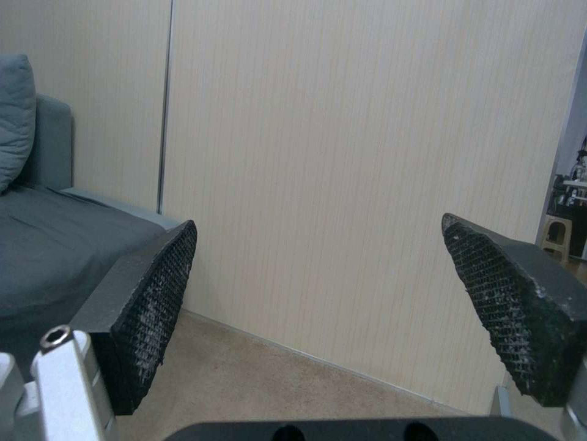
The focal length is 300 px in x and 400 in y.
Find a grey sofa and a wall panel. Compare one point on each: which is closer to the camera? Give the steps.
Grey sofa: pixel (55, 256), depth ~ 71.5 cm
Wall panel: pixel (366, 153), depth ~ 98.5 cm
Comparison: 71.5 < 98.5
Answer: grey sofa
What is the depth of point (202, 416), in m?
0.813
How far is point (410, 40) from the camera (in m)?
0.909
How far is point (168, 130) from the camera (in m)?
1.151
